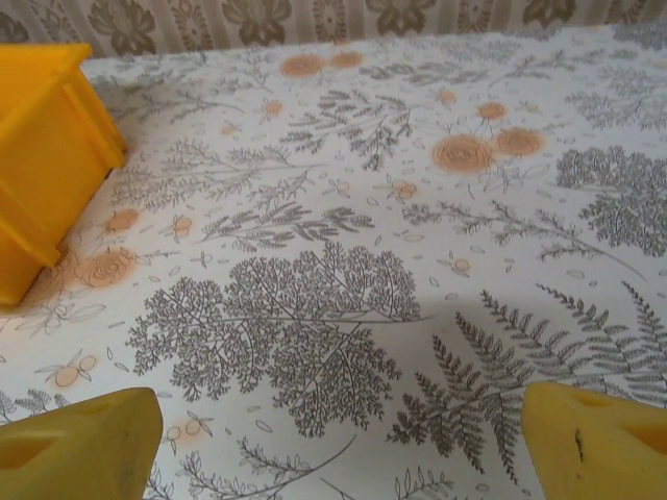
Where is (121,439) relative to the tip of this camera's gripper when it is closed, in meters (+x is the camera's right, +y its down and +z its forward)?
(-0.043, 0.001, -0.015)

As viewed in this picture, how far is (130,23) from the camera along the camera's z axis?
412 mm

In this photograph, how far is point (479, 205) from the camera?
0.826ft

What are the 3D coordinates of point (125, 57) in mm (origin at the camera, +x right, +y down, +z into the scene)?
(-217, -198, 415)

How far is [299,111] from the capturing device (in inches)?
12.92

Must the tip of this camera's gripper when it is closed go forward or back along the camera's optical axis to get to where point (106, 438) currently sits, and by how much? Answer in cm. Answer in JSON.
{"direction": "back", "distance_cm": 1.9}

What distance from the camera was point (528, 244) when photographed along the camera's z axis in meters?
0.231

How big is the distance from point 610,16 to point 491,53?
0.466ft

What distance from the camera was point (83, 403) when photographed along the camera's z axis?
0.082 m

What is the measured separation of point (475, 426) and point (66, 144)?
0.925 feet

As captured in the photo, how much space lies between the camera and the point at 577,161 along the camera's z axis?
26.6 cm

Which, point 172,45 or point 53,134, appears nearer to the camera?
point 53,134

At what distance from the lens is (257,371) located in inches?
7.88

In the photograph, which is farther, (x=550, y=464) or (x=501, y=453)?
(x=501, y=453)

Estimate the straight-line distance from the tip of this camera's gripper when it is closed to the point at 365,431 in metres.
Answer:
0.097

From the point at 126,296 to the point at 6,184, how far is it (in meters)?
0.084

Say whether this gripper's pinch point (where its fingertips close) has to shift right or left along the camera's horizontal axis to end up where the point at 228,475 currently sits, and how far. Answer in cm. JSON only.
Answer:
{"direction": "left", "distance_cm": 4.7}

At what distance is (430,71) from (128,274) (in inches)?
11.23

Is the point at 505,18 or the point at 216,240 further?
the point at 505,18

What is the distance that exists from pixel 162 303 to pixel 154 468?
8.6cm

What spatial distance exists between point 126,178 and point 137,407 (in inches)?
10.07

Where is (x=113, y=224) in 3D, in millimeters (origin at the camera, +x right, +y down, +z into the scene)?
(-150, -17, 270)

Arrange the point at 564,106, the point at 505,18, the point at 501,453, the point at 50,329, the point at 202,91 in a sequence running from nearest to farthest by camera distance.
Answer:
the point at 501,453
the point at 50,329
the point at 564,106
the point at 202,91
the point at 505,18

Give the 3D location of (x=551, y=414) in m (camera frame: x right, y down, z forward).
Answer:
(0.044, 0.034, 0.083)

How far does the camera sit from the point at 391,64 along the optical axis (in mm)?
360

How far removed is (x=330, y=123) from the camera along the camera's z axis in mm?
315

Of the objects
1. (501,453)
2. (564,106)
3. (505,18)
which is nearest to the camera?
(501,453)
